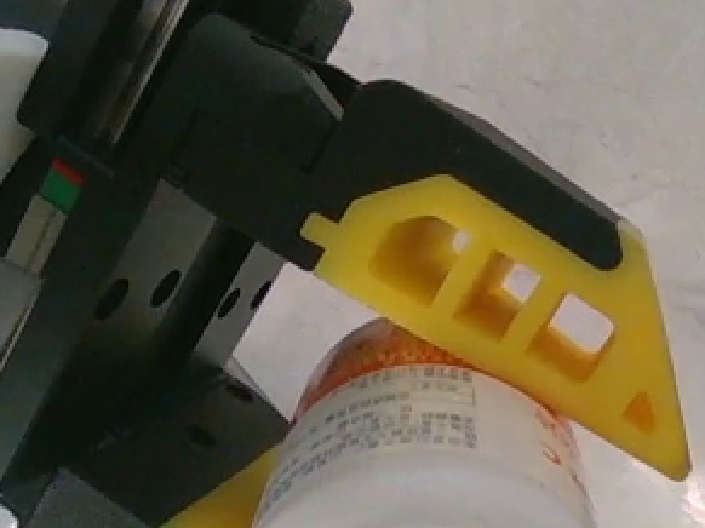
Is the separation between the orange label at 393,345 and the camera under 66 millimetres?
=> No
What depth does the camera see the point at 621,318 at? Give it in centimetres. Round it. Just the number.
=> 12
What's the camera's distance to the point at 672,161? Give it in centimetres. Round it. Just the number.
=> 38
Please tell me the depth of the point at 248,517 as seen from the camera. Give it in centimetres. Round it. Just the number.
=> 14
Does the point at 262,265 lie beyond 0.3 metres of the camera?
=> No
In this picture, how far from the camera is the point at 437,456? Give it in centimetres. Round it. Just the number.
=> 10
